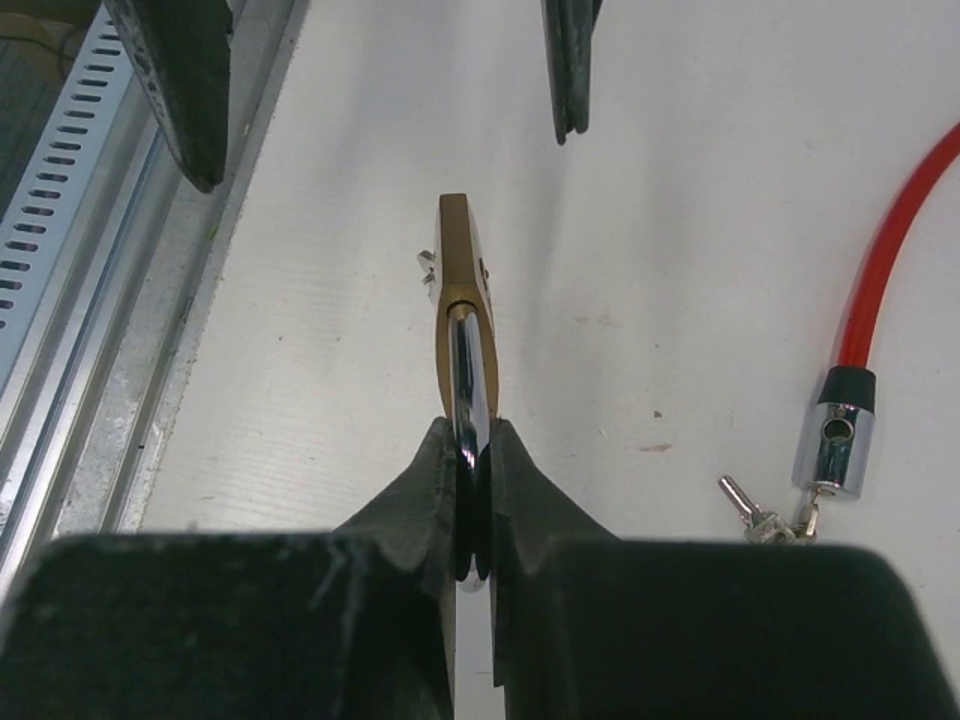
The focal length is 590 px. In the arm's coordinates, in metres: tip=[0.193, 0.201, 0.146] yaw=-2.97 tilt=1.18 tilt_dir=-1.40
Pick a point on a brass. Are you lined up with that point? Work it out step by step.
Brass: pixel (458, 269)
Going straight down, the gripper lands at: (476, 433)
Offset right in the picture ≈ -0.005 m
Offset up in the picture ≈ 0.043 m
Picture right, in the arm's axes = (cos(yaw), sin(yaw)) = (cos(-2.97), sin(-2.97)) = (-0.985, -0.171)
Picture up, in the arm's axes = (-sin(yaw), cos(yaw)) = (0.171, -0.985)
Move = offset right × picture right + offset up × picture up = -0.005 × (-0.985, -0.171) + 0.043 × (0.171, -0.985) = (0.012, -0.041) m
Target = tip + move = (0.193, 0.201) + (0.012, -0.041) = (0.205, 0.160) m
Distance to move = √(0.012² + (-0.041)²) = 0.043 m
Lined up (within 0.02 m)? 0.043 ≥ 0.02, so no
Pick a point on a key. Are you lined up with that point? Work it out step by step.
Key: pixel (768, 528)
Going straight down, the gripper lands at: (476, 433)
Offset right in the picture ≈ 0.133 m
Offset up in the picture ≈ -0.021 m
Picture right, in the arm's axes = (cos(yaw), sin(yaw)) = (cos(-2.97), sin(-2.97)) = (-0.985, -0.171)
Picture up, in the arm's axes = (-sin(yaw), cos(yaw)) = (0.171, -0.985)
Move = offset right × picture right + offset up × picture up = 0.133 × (-0.985, -0.171) + (-0.021) × (0.171, -0.985) = (-0.135, -0.002) m
Target = tip + move = (0.193, 0.201) + (-0.135, -0.002) = (0.058, 0.199) m
Distance to move = √((-0.135)² + (-0.002)²) = 0.135 m
Lined up (within 0.02 m)? 0.135 ≥ 0.02, so no
